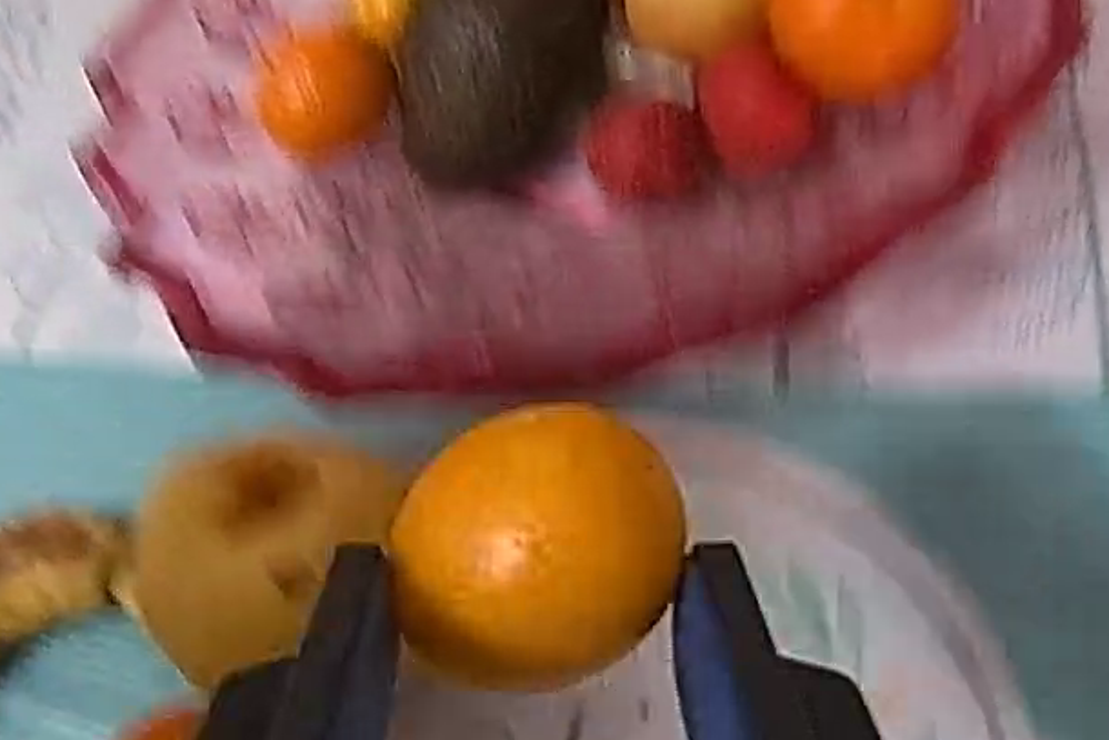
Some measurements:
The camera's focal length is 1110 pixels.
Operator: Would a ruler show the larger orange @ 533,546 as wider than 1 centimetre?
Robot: Yes.
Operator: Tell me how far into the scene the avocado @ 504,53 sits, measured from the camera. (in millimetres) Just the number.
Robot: 288
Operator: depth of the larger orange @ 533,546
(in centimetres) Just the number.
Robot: 11
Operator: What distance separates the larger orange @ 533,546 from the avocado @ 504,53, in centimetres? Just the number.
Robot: 20
